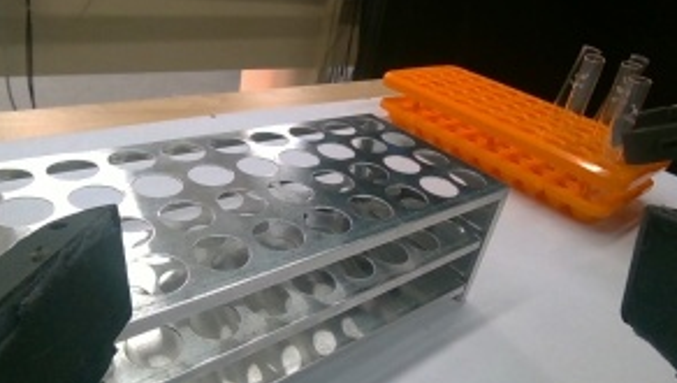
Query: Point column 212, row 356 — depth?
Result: About 6.4in.
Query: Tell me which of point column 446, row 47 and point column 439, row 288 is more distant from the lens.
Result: Point column 446, row 47.
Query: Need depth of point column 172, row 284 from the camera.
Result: About 5.8in.
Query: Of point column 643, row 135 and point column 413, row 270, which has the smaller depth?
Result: Point column 413, row 270.
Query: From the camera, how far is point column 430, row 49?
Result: About 59.0in.
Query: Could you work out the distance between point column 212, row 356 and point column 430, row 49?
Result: About 57.1in.
